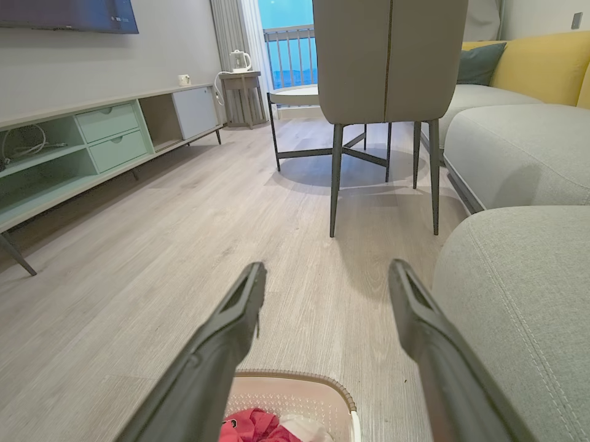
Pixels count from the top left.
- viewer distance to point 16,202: 1.4 m
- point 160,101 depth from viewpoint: 2.2 m
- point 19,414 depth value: 0.7 m
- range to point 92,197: 1.9 m
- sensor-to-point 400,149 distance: 2.0 m
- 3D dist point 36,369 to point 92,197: 1.4 m
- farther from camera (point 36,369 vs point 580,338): Point 36,369
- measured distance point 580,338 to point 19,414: 1.0 m
